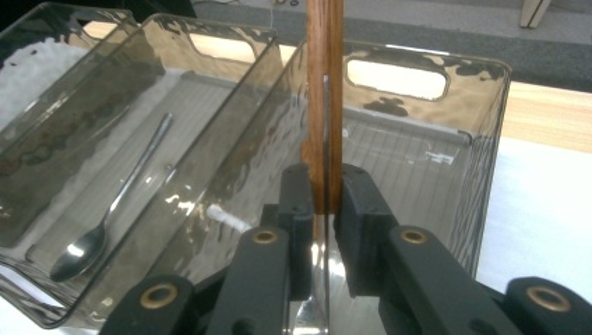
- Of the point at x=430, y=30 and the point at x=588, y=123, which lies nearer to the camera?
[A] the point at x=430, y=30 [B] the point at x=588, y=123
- B
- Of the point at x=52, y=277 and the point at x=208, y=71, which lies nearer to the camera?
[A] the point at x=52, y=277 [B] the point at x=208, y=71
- A
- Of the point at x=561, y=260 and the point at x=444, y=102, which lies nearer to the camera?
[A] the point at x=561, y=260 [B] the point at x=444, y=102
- A
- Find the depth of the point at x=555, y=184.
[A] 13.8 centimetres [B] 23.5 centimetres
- B
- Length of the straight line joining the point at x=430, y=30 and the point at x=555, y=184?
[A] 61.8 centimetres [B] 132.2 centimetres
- B
